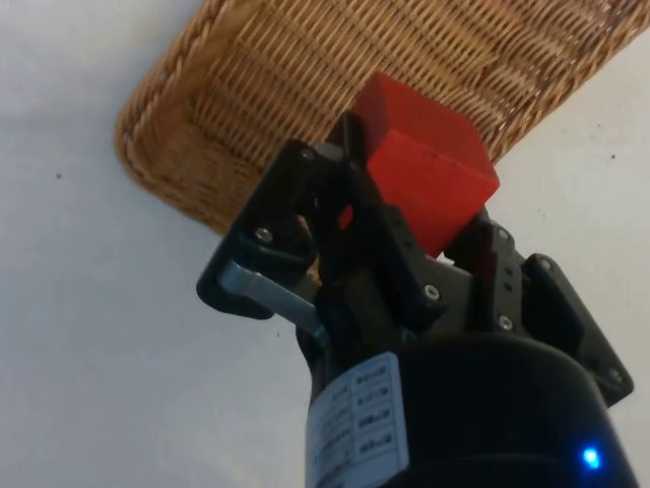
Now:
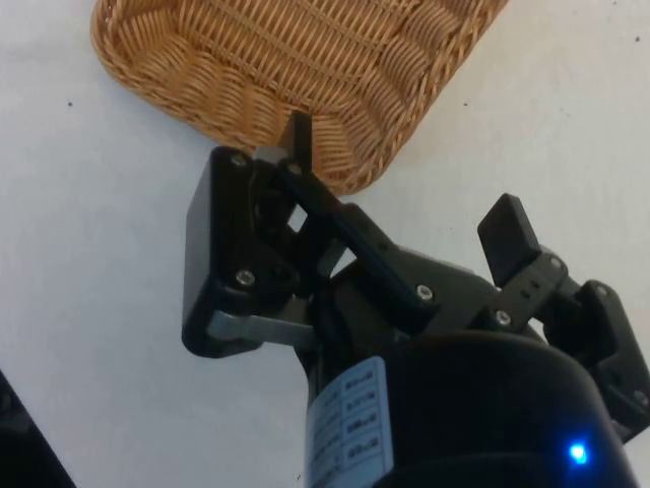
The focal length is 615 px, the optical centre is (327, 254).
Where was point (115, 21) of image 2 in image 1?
[142, 126]
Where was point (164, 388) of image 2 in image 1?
[122, 441]
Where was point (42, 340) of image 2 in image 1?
out of view
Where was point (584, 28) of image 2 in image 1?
[569, 146]
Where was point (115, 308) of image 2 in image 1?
[80, 367]
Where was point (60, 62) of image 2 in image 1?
[52, 133]
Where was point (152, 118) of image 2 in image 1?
[147, 193]
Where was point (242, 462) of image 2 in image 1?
out of view
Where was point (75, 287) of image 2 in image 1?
[39, 346]
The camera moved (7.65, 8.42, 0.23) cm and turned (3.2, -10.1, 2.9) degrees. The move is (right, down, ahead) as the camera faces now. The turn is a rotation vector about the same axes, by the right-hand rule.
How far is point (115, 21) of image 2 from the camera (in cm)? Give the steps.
In image 1: (142, 126)
Lens distortion: small
Without the rotation = (142, 126) rotated by (-3.2, 10.1, -2.9) degrees = (252, 172)
Disparity in y = 172 − 21 = 151 px
Pixels from centre = 172 − 254 = -82 px
Depth = (focal length × move down − pixels from centre × move ahead) ÷ disparity = (615 × 8.42 − (-82) × 0.23) ÷ 151 = (5178.3 − (-18.86)) ÷ 151 = 5197.16 ÷ 151 = 34.4 cm
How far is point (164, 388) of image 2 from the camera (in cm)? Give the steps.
In image 1: (122, 441)
Lens distortion: small
Without the rotation = (122, 441) rotated by (-3.2, 10.1, -2.9) degrees = (244, 478)
Disparity in y = 478 − 388 = 90 px
Pixels from centre = 478 − 254 = 224 px
Depth = (focal length × move down − pixels from centre × move ahead) ÷ disparity = (615 × 8.42 − 224 × 0.23) ÷ 90 = (5178.3 − 51.52) ÷ 90 = 5126.78 ÷ 90 = 57.0 cm
